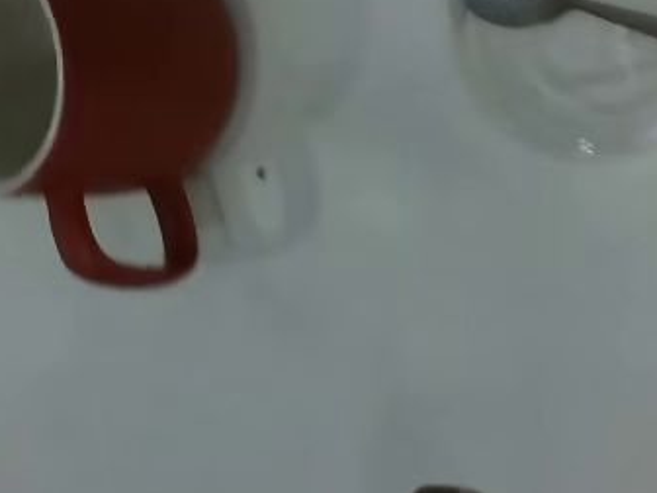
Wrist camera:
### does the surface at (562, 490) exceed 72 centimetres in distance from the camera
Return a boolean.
false

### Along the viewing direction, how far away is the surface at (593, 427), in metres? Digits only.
0.375

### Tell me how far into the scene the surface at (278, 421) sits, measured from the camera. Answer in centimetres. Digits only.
44.1

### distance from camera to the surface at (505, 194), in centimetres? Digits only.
38.0

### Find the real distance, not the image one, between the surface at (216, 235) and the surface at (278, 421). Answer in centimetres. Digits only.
7.3

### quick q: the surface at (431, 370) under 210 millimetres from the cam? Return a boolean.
false

